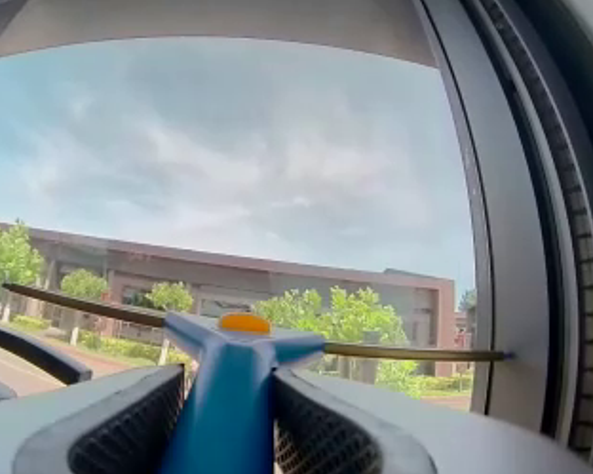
Can you tell how far pixel (175, 204) is from the camera in millimetres? No need to be exact.
332
Is the separation between pixel (382, 200) and the camera under 170 mm?
no
closest to cam between pixel (179, 448) and pixel (232, 170)?
pixel (179, 448)
For pixel (263, 195) and pixel (164, 406), whose distance to the camera is larger?
pixel (263, 195)
In the actual world, pixel (367, 69) is how far from pixel (164, 406) in millimetres? No need to be exact.
452
Report the depth value at pixel (367, 69). In millimetres, please. No need to be exact.
386
What's the 3D distance pixel (232, 170) to pixel (263, 195) in millimetres? No need to be exact.
50
